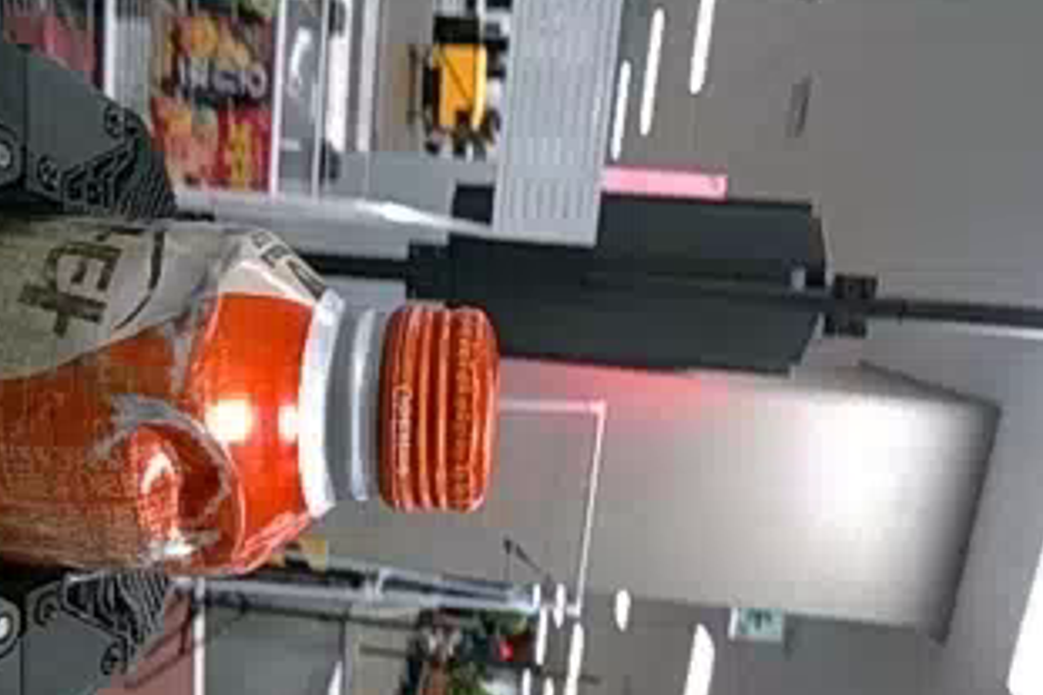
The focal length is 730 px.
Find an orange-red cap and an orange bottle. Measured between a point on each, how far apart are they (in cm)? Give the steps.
Orange-red cap: pixel (437, 350), depth ~ 12.7 cm
Orange bottle: pixel (122, 397), depth ~ 11.1 cm
Offset in the image plane ~ 4.9 cm
Depth offset = 12.7 - 11.1 = 1.6 cm
Total distance = sqrt(offset in the image plane**2 + depth offset**2) = sqrt(4.9**2 + 1.6**2) = 5.2 cm
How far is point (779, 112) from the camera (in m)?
4.024
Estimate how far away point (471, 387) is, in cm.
12.7
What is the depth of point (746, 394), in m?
2.101
